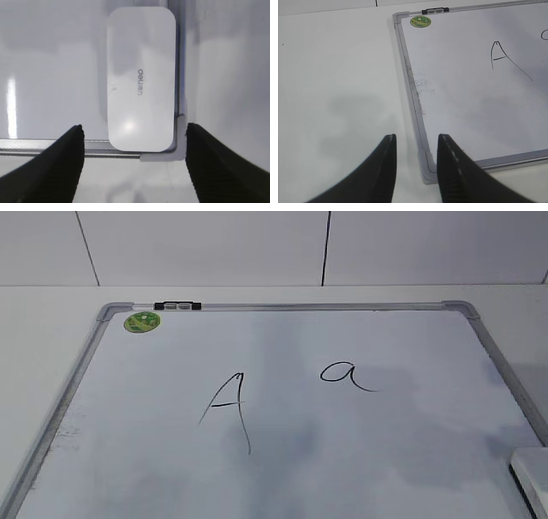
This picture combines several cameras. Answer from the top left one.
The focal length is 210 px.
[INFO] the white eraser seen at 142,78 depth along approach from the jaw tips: 8 cm
